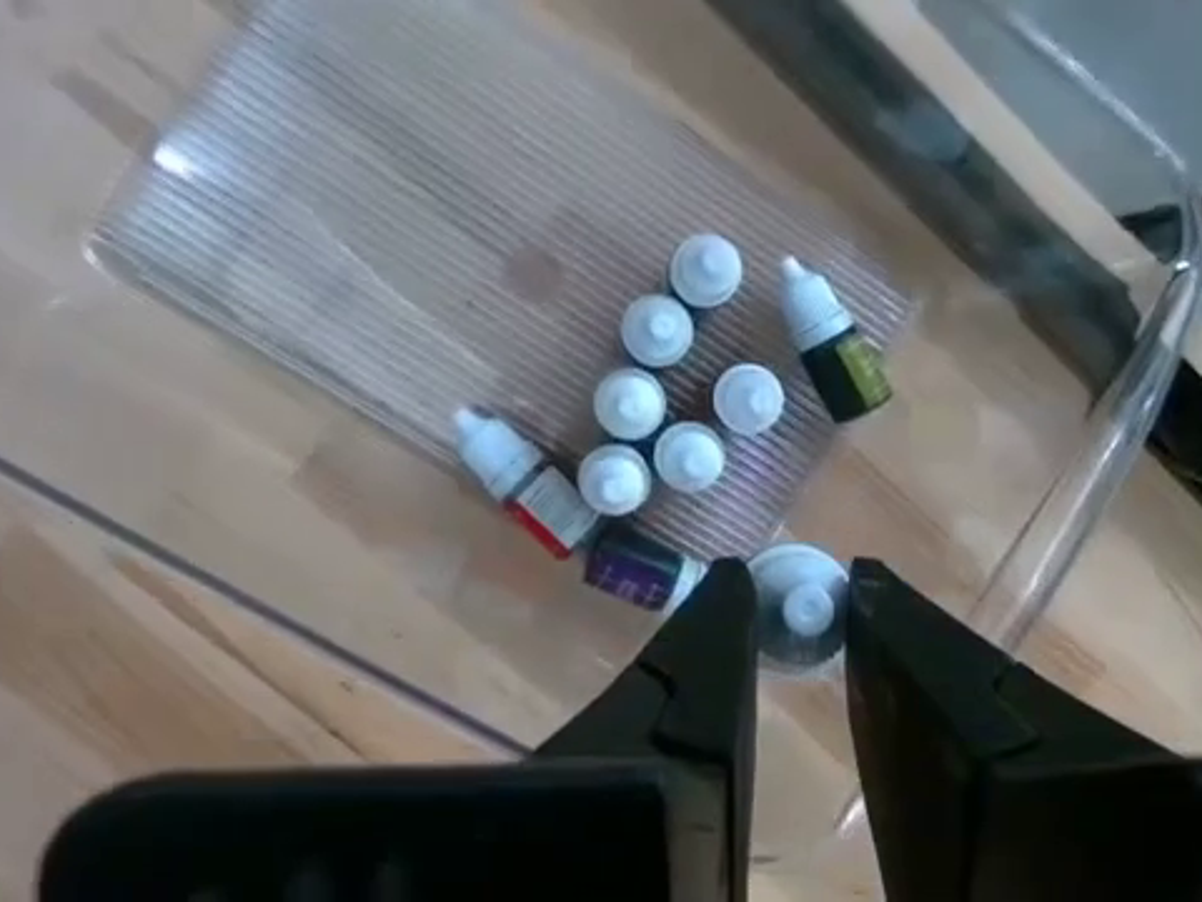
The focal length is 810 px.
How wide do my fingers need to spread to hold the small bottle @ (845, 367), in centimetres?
1.7
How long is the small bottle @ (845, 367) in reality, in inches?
1.9
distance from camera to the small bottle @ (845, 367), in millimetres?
225
